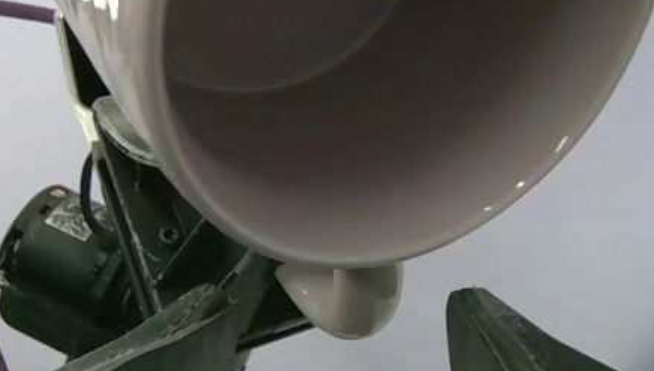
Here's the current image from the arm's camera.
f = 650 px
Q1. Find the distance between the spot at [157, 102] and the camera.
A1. about 8.4 cm

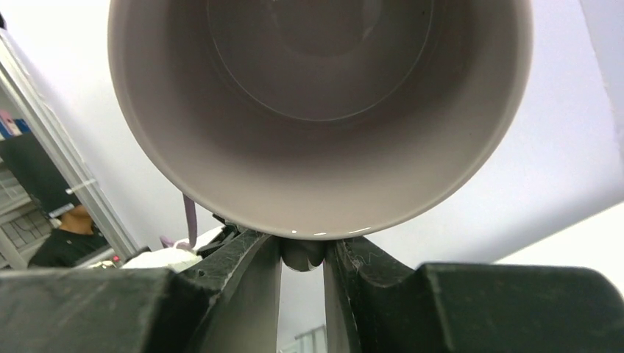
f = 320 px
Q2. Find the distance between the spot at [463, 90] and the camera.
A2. about 10.5 cm

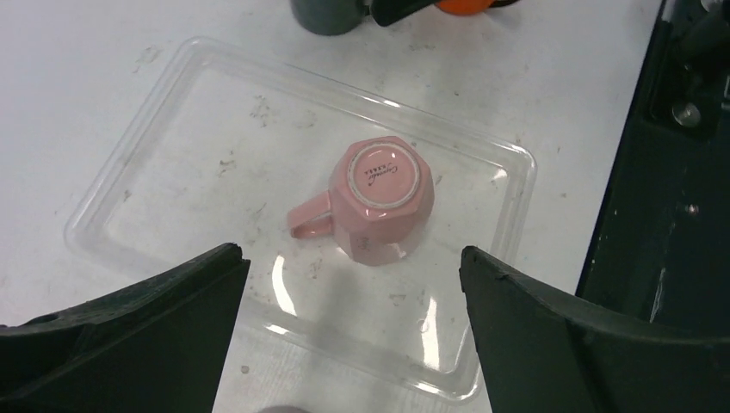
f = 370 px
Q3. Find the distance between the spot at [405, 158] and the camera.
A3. about 24.9 cm

